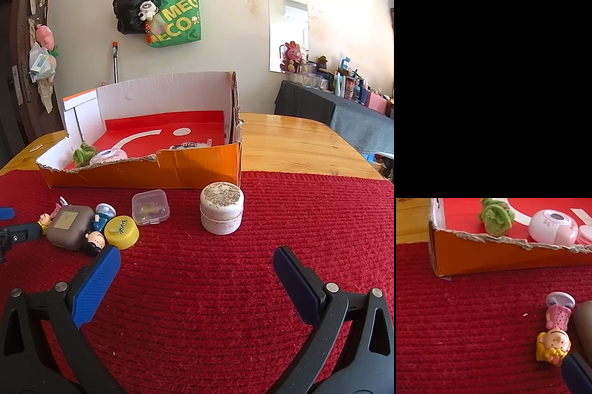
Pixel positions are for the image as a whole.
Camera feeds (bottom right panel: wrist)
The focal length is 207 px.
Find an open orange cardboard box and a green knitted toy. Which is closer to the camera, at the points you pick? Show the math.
Open orange cardboard box: at (543, 258), depth ≈ 14.5 cm
Green knitted toy: at (496, 214), depth ≈ 16.6 cm
Depths: 14.5 < 16.6
Closer: open orange cardboard box
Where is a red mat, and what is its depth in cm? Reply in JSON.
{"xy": [408, 331], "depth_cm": 13.1}
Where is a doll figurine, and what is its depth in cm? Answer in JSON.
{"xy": [555, 331], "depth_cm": 11.9}
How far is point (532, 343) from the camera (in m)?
0.129
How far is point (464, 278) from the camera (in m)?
0.160
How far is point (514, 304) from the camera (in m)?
0.148
